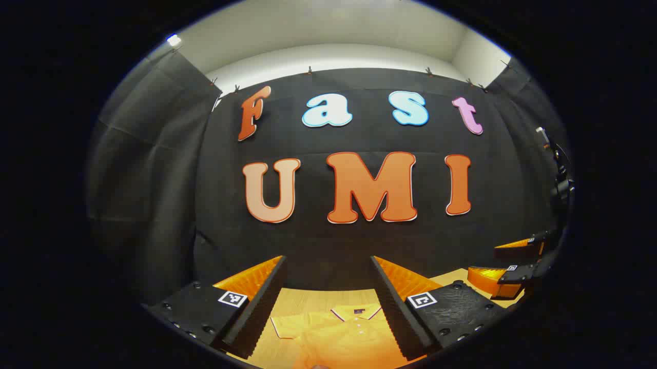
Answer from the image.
the point at [335, 155] observed depth ... 670 mm
lens-to-point at [456, 166] distance ... 525 mm
the point at [456, 166] / the point at [209, 165] distance ... 1206 mm
